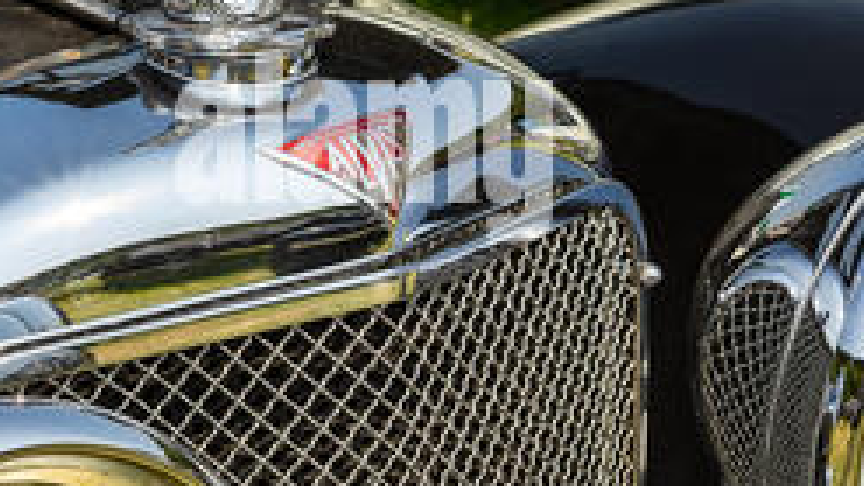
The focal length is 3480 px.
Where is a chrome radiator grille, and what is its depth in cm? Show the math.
Location: (432, 456)
Edges: (26, 393), (634, 449)
Span in pixels = √((634 - 26)² + (449 - 393)²) = 611 px
Actual span ≈ 27.4 cm
Depth = focal length × actual span / span in pixels = 3480 × 27.4 / 611 = 156.1 cm
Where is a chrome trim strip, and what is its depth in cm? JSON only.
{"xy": [299, 295], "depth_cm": 145.9}
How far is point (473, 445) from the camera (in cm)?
156.9
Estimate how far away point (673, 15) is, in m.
1.867
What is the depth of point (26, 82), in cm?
149.4
